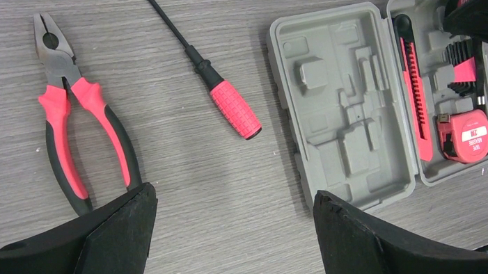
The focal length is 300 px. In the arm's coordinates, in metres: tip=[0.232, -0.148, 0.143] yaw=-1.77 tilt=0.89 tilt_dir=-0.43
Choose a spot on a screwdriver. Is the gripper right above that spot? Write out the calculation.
Screwdriver: pixel (231, 104)
Going straight down, the gripper lands at: (196, 176)
Error right in the image ≈ 0.027 m
Error up in the image ≈ 0.064 m
Image right, in the arm's axes = (cos(yaw), sin(yaw)) = (cos(-1.77), sin(-1.77)) = (-0.198, -0.980)
Image up, in the arm's axes = (-sin(yaw), cos(yaw)) = (0.980, -0.198)
Move = error right × image right + error up × image up = 0.027 × (-0.198, -0.980) + 0.064 × (0.980, -0.198) = (0.057, -0.039) m
New position = tip + move = (0.232, -0.148) + (0.057, -0.039) = (0.289, -0.187) m
Length of the move = √(0.057² + (-0.039)²) = 0.069 m
Lined up (within 0.02 m)? 0.069 ≥ 0.02, so no
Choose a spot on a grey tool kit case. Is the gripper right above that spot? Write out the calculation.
Grey tool kit case: pixel (332, 46)
Going straight down, the gripper lands at: (196, 176)
Error right in the image ≈ 0.136 m
Error up in the image ≈ 0.130 m
Image right, in the arm's axes = (cos(yaw), sin(yaw)) = (cos(-1.77), sin(-1.77)) = (-0.198, -0.980)
Image up, in the arm's axes = (-sin(yaw), cos(yaw)) = (0.980, -0.198)
Move = error right × image right + error up × image up = 0.136 × (-0.198, -0.980) + 0.130 × (0.980, -0.198) = (0.100, -0.159) m
New position = tip + move = (0.232, -0.148) + (0.100, -0.159) = (0.332, -0.307) m
Length of the move = √(0.100² + (-0.159)²) = 0.188 m
Lined up (within 0.02 m)? 0.188 ≥ 0.02, so no
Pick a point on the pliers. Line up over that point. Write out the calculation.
Pliers: pixel (53, 47)
Going straight down, the gripper lands at: (196, 176)
Error right in the image ≈ -0.114 m
Error up in the image ≈ 0.103 m
Image right, in the arm's axes = (cos(yaw), sin(yaw)) = (cos(-1.77), sin(-1.77)) = (-0.198, -0.980)
Image up, in the arm's axes = (-sin(yaw), cos(yaw)) = (0.980, -0.198)
Move = error right × image right + error up × image up = -0.114 × (-0.198, -0.980) + 0.103 × (0.980, -0.198) = (0.124, 0.091) m
New position = tip + move = (0.232, -0.148) + (0.124, 0.091) = (0.356, -0.057) m
Length of the move = √(0.124² + 0.091²) = 0.154 m
Lined up already (within 0.02 m)? 0.154 ≥ 0.02, so no
